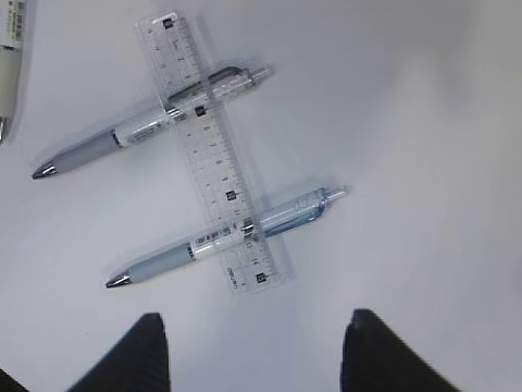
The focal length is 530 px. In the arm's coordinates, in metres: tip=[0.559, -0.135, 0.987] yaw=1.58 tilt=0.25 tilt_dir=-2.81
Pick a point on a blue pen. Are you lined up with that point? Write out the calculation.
Blue pen: pixel (306, 208)
Going straight down, the gripper lands at: (271, 195)
Error right in the image ~ 0.020 m
Error up in the image ~ -0.006 m
Image right, in the arm's axes = (cos(yaw), sin(yaw)) = (cos(1.58), sin(1.58)) = (-0.009, 1.000)
Image up, in the arm's axes = (-sin(yaw), cos(yaw)) = (-1.000, -0.009)
Move = error right * image right + error up * image up = 0.020 * (-0.009, 1.000) + (-0.006) * (-1.000, -0.009) = (0.006, 0.020) m
New position = tip + move = (0.559, -0.135) + (0.006, 0.020) = (0.565, -0.115) m
Distance to move = sqrt(0.006**2 + 0.020**2) = 0.021 m
Lined up (within 0.02 m)? 0.021 >= 0.02, so no
